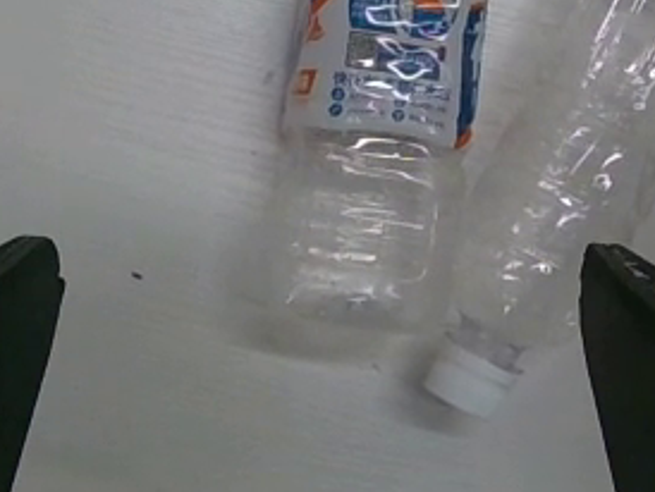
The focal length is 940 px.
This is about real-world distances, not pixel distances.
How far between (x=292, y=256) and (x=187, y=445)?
0.315ft

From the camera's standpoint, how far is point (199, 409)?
14.70 inches

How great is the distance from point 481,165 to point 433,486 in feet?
0.431

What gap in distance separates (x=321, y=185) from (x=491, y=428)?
0.137 meters

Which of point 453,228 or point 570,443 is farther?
point 570,443

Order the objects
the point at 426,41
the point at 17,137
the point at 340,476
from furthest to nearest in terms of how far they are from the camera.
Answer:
the point at 340,476, the point at 17,137, the point at 426,41

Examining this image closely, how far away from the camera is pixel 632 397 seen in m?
0.124

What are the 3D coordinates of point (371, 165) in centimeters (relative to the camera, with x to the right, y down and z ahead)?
(1.5, -2.7, 31.7)

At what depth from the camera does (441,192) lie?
1.060 ft

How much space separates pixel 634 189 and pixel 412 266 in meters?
0.089

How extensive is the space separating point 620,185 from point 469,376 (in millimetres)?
88

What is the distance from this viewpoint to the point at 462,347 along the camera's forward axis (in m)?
0.349

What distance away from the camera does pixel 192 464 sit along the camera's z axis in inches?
14.74

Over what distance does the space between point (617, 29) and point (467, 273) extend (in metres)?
0.106

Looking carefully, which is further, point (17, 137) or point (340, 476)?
point (340, 476)

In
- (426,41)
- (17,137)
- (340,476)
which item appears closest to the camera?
(426,41)

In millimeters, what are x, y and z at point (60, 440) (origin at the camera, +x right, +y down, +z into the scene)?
(-101, 73, 366)

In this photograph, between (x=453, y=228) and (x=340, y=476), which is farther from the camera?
(x=340, y=476)

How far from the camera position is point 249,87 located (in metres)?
0.370

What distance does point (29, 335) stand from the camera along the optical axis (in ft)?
0.470

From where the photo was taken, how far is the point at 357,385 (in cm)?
38.3

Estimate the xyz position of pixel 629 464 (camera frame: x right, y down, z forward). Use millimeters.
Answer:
(41, 29, 128)

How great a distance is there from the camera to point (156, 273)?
0.368 meters
